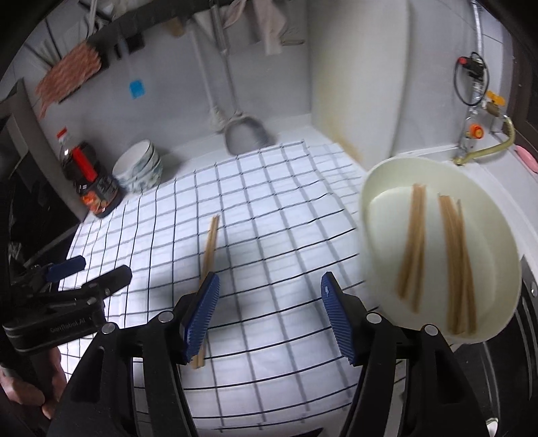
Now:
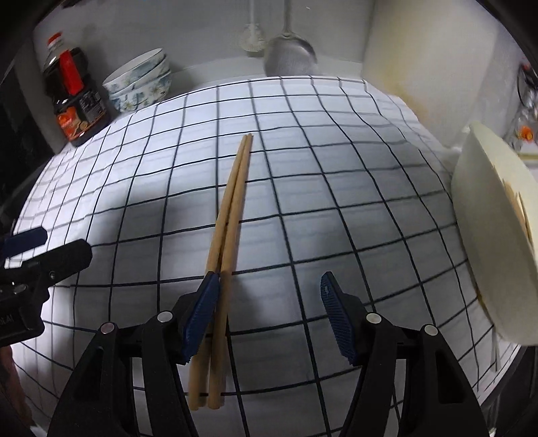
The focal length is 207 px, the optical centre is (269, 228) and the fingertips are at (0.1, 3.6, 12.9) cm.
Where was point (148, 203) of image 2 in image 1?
[163, 266]
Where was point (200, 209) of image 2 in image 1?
[191, 268]
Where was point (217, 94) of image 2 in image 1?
[195, 180]
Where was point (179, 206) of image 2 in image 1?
[180, 267]
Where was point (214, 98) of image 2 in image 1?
[193, 184]
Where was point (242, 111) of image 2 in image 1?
[212, 193]
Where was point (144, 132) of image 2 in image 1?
[151, 213]
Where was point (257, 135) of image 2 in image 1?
[221, 214]
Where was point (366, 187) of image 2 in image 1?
[288, 241]
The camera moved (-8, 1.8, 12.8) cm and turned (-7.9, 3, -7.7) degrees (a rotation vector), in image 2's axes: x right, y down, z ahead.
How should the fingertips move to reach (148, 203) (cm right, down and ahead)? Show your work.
In image 1: (163, 266)
Lens distortion: too large to triangulate
Depth by eye ≈ 16.4 cm
Right of the camera ≈ -11.0 cm
Down from the camera ≈ -2.2 cm
From the fingertips = (right, down, depth) − fingertips = (-11.0, -2.2, 16.4) − (0.1, 3.6, 12.9) = (-11.1, -5.8, 3.5) cm
If I closed now, would that point be between the fingertips? no
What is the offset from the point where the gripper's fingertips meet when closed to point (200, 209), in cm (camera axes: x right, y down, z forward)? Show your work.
In image 1: (191, 268)
Lens distortion: too large to triangulate
Depth by eye ≈ 15.9 cm
Right of the camera ≈ -5.5 cm
Down from the camera ≈ -1.5 cm
From the fingertips = (right, down, depth) − fingertips = (-5.5, -1.5, 15.9) − (0.1, 3.6, 12.9) = (-5.6, -5.1, 3.0) cm
If I closed now, would that point be between the fingertips? no
